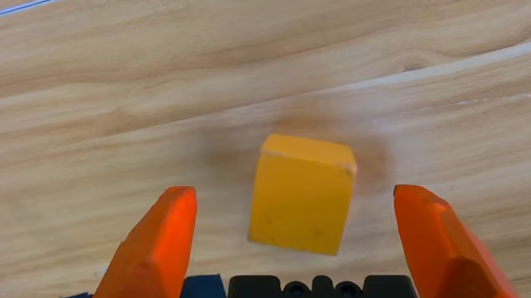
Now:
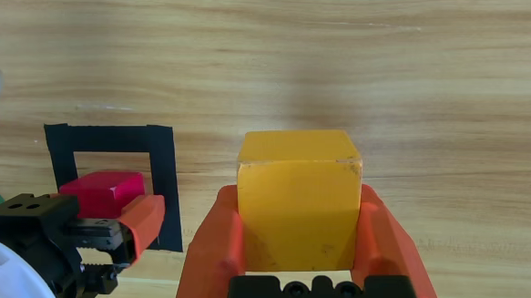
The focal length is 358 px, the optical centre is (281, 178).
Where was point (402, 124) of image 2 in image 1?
[521, 216]
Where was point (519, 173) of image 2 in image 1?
out of view
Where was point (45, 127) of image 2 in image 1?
out of view
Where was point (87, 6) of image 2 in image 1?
[82, 154]
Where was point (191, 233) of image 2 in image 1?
out of view
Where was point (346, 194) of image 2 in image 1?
moved
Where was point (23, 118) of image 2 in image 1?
[32, 296]
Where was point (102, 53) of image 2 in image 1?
[112, 205]
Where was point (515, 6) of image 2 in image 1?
out of view
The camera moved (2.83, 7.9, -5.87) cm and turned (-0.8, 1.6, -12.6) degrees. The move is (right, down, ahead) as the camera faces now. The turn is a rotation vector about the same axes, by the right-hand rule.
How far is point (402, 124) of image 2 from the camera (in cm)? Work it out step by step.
Same point in image 1: (521, 216)
Lens distortion: small
Corrected for the turn = (521, 216) rotated by (0.8, -1.6, 12.6) degrees = (493, 260)
Disparity in y = 260 - 124 = 136 px
Pixels from centre = 260 - 178 = 82 px
Depth = (focal length * move down - pixels from centre * move ahead) / disparity = (358 * 7.9 - 82 * (-5.87)) / 136 = (2828.2 - (-481.34)) / 136 = 3309.54 / 136 = 24.3 cm
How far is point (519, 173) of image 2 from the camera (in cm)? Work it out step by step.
Same point in image 1: out of view, so can't triangulate
Depth ~ 24.4 cm
